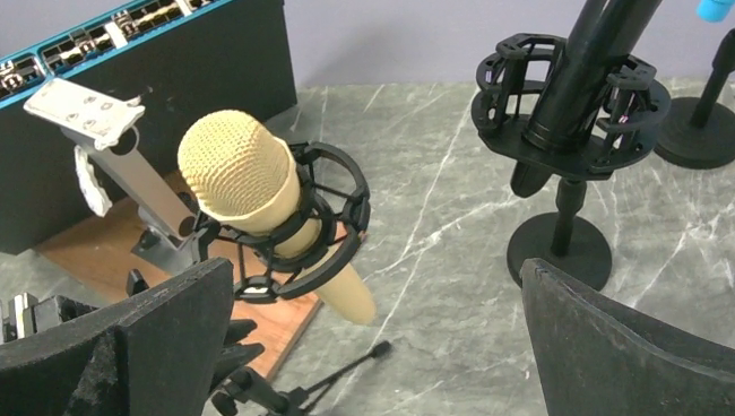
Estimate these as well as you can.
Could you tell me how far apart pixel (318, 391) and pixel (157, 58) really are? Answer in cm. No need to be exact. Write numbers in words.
thirty-seven centimetres
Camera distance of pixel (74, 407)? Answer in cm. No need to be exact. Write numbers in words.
eight centimetres
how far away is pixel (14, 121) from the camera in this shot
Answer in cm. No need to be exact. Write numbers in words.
forty-six centimetres
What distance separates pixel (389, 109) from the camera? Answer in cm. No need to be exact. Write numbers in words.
seventy-two centimetres
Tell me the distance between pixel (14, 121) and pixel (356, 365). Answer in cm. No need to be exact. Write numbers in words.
forty centimetres
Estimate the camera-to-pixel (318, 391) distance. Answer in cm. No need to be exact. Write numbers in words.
fifty-one centimetres
